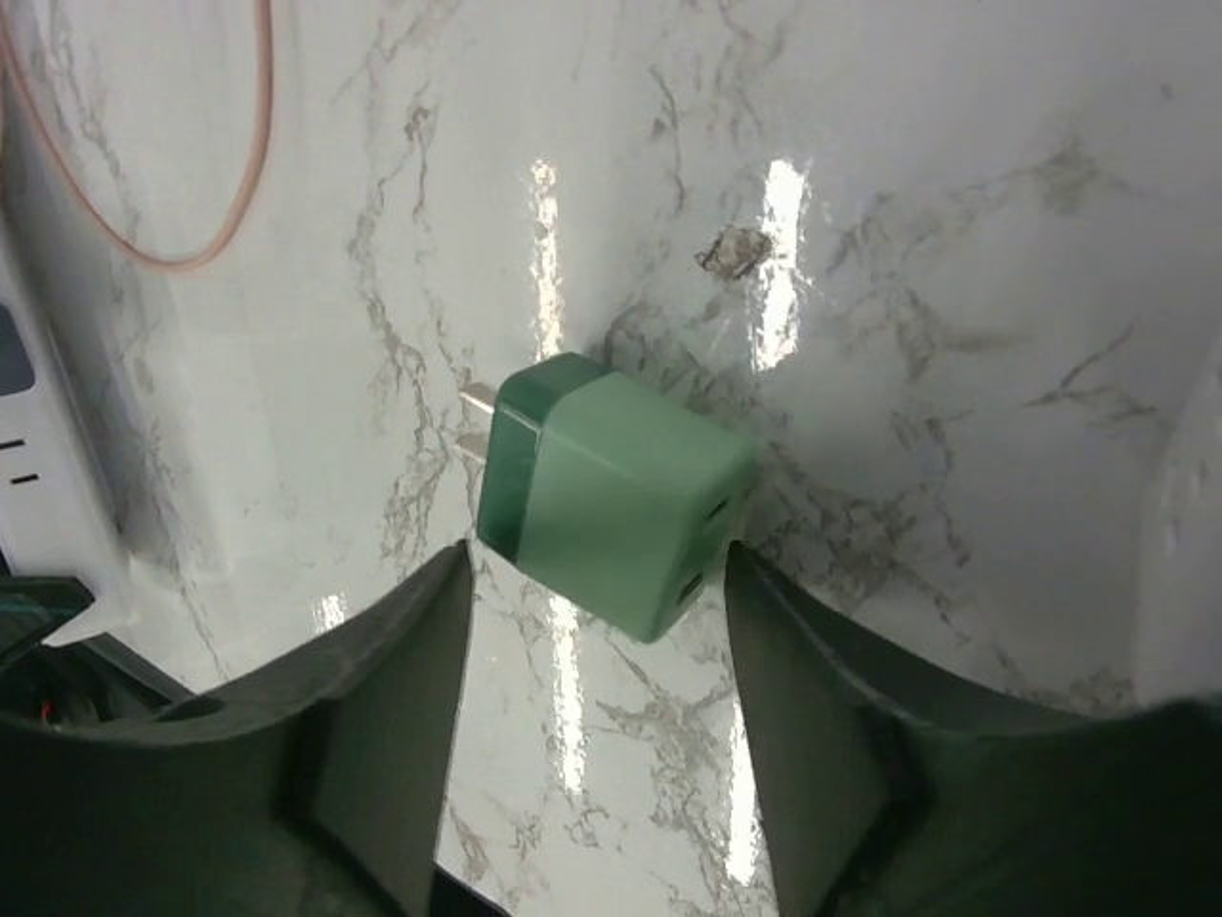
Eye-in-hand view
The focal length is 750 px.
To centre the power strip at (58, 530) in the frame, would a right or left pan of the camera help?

left

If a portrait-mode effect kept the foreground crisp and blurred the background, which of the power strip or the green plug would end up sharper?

the green plug

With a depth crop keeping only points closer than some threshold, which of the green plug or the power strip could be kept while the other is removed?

the green plug

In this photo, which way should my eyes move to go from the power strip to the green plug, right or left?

right

